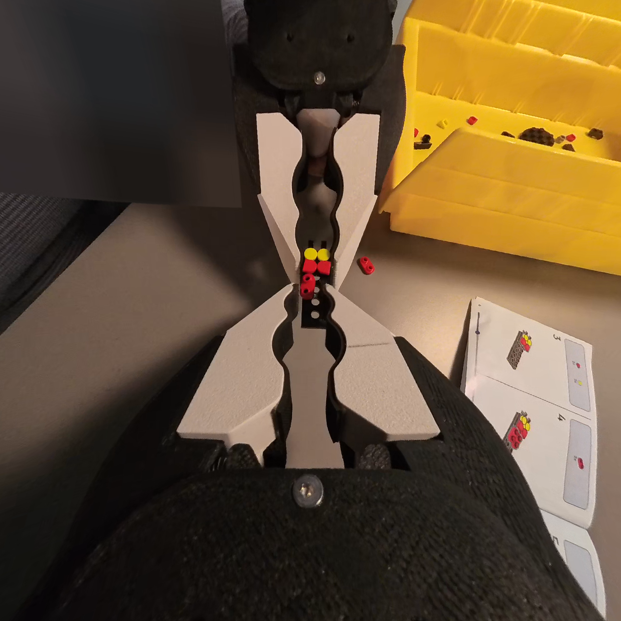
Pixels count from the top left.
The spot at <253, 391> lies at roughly 7.5 cm from the camera.
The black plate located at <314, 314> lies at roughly 15.4 cm from the camera.
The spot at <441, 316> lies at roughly 21.1 cm from the camera.
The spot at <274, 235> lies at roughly 15.8 cm from the camera.
